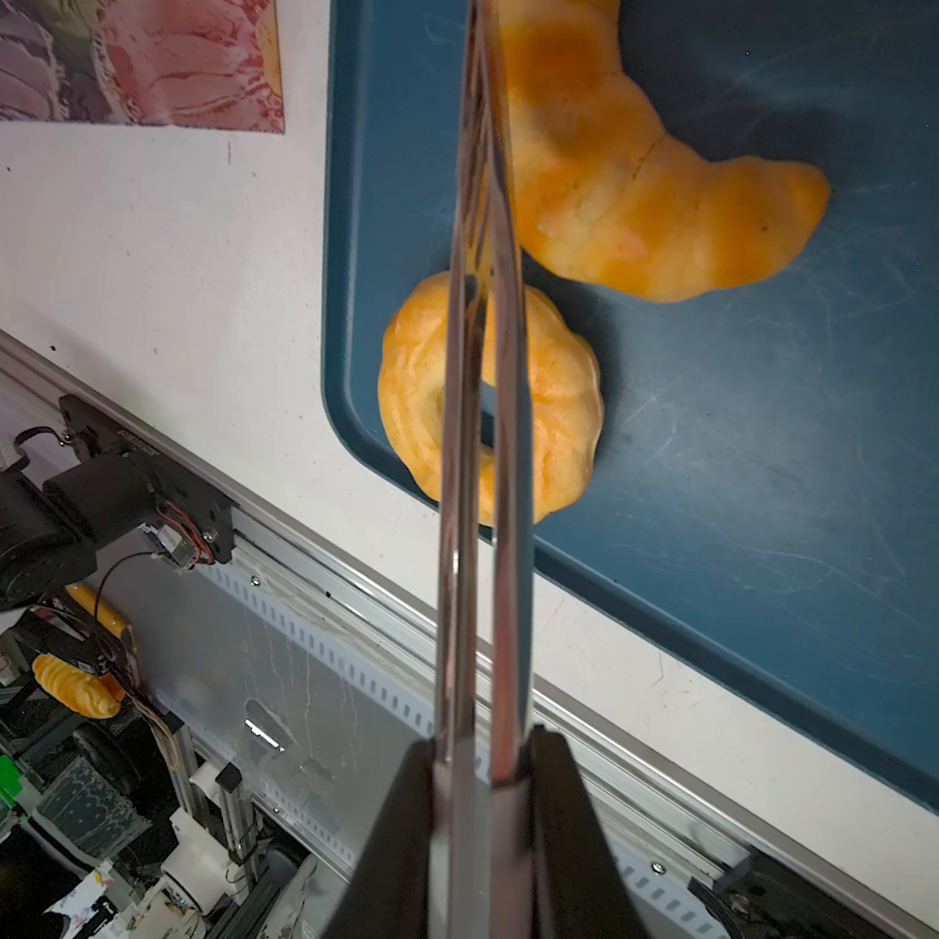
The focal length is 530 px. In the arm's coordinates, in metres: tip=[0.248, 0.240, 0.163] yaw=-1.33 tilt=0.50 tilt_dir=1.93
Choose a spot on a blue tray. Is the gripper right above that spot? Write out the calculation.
Blue tray: at (919, 506)
Where the gripper would land: (665, 431)
Error right in the picture ≈ 0.085 m
Error up in the picture ≈ -0.007 m
Picture right, in the arm's axes = (cos(yaw), sin(yaw)) = (cos(-1.33), sin(-1.33)) = (0.238, -0.971)
Picture up, in the arm's axes = (-sin(yaw), cos(yaw)) = (0.971, 0.238)
Move = error right × picture right + error up × picture up = 0.085 × (0.238, -0.971) + (-0.007) × (0.971, 0.238) = (0.013, -0.084) m
New position = tip + move = (0.248, 0.240) + (0.013, -0.084) = (0.261, 0.156) m
Length of the move = √(0.013² + (-0.084)²) = 0.085 m
Lined up (within 0.02 m)? 0.085 ≥ 0.02, so no
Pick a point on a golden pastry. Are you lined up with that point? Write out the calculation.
Golden pastry: at (563, 363)
Where the gripper would land: (665, 431)
Error right in the picture ≈ -0.034 m
Error up in the picture ≈ 0.028 m
Picture right, in the arm's axes = (cos(yaw), sin(yaw)) = (cos(-1.33), sin(-1.33)) = (0.238, -0.971)
Picture up, in the arm's axes = (-sin(yaw), cos(yaw)) = (0.971, 0.238)
Move = error right × picture right + error up × picture up = -0.034 × (0.238, -0.971) + 0.028 × (0.971, 0.238) = (0.019, 0.040) m
New position = tip + move = (0.248, 0.240) + (0.019, 0.040) = (0.267, 0.280) m
Length of the move = √(0.019² + 0.040²) = 0.044 m
Lined up (within 0.02 m)? 0.044 ≥ 0.02, so no
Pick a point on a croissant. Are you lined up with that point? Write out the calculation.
Croissant: at (642, 220)
Where the gripper would land: (665, 431)
Error right in the picture ≈ -0.010 m
Error up in the picture ≈ 0.074 m
Picture right, in the arm's axes = (cos(yaw), sin(yaw)) = (cos(-1.33), sin(-1.33)) = (0.238, -0.971)
Picture up, in the arm's axes = (-sin(yaw), cos(yaw)) = (0.971, 0.238)
Move = error right × picture right + error up × picture up = -0.010 × (0.238, -0.971) + 0.074 × (0.971, 0.238) = (0.069, 0.027) m
New position = tip + move = (0.248, 0.240) + (0.069, 0.027) = (0.317, 0.267) m
Length of the move = √(0.069² + 0.027²) = 0.074 m
Lined up (within 0.02 m)? 0.074 ≥ 0.02, so no
